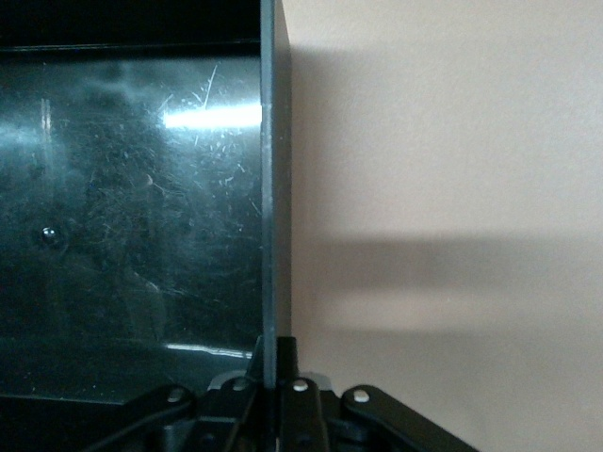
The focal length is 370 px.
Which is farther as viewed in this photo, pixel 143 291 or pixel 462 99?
pixel 143 291

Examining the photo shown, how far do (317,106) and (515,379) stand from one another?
0.194 meters

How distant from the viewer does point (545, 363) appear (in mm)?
207

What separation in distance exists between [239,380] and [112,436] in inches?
1.52

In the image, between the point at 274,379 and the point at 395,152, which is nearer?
the point at 274,379

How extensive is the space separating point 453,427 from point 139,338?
19.8cm

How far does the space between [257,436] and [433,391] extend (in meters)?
0.138

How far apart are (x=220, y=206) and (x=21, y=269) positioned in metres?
0.135

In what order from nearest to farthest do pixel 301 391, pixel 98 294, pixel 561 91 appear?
pixel 301 391 < pixel 561 91 < pixel 98 294

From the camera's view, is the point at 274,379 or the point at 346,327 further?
the point at 346,327

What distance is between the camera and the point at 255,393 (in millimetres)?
115

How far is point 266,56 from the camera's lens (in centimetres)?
10.7

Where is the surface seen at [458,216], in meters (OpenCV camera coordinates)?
(0.086, -0.006, 0.203)

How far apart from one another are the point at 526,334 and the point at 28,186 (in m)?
0.307

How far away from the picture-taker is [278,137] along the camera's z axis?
0.408 feet

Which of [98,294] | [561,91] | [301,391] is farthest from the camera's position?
[98,294]

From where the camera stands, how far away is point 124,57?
20.5cm

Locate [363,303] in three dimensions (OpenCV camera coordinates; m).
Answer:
(0.035, 0.045, 0.214)

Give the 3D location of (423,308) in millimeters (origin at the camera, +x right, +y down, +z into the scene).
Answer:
(69, 47, 211)

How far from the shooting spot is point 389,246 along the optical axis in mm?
209

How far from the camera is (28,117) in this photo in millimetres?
214

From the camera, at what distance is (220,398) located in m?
0.110

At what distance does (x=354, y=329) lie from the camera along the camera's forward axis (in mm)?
217
